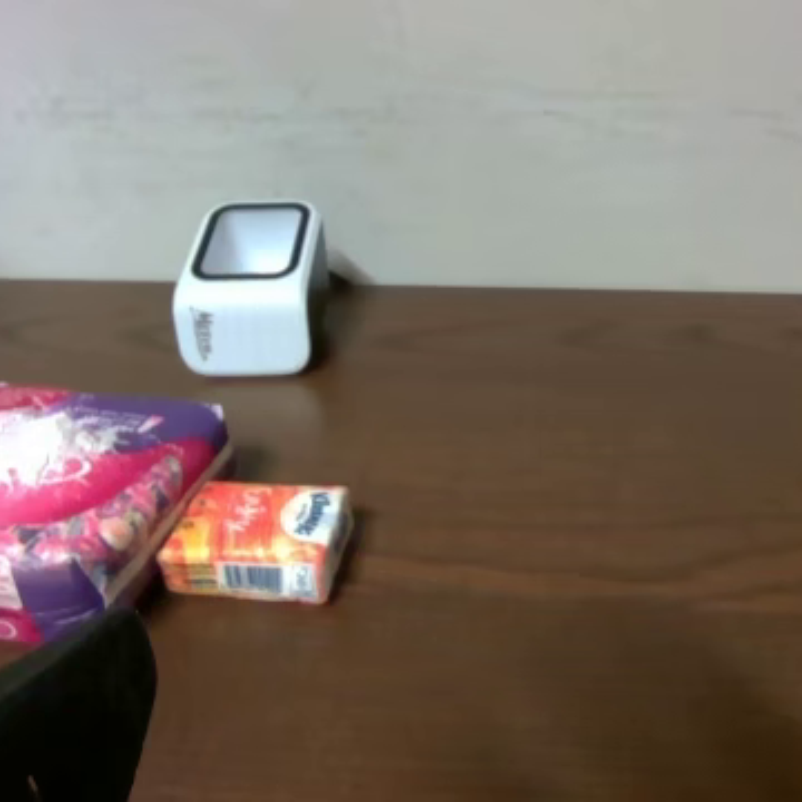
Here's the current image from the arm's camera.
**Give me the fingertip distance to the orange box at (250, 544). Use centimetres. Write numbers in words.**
twenty-three centimetres

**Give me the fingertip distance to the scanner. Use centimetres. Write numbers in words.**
forty-two centimetres

